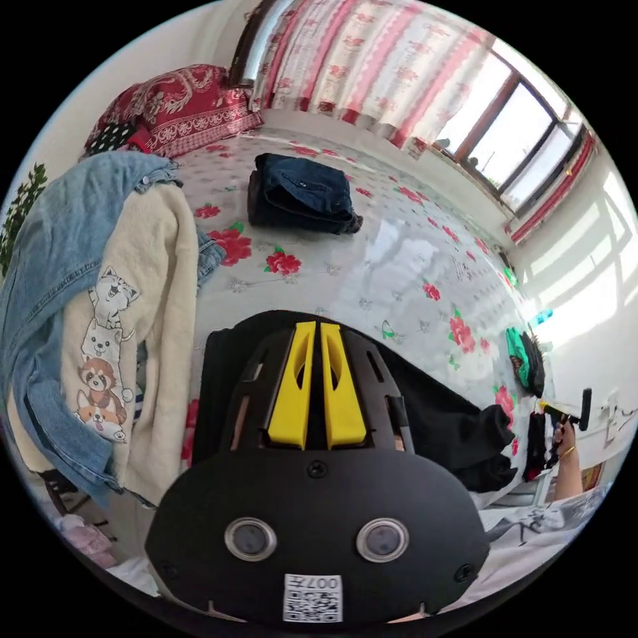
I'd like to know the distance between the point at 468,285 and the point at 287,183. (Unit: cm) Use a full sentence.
Between the point at 468,285 and the point at 287,183, the distance is 96.7 centimeters.
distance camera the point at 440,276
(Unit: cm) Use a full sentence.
The point at 440,276 lies at roughly 71.5 centimeters from the camera.
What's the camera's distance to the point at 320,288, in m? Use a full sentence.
The depth of the point at 320,288 is 0.490 meters.
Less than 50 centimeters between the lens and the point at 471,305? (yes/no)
No.
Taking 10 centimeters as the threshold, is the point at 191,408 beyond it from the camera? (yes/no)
Yes.
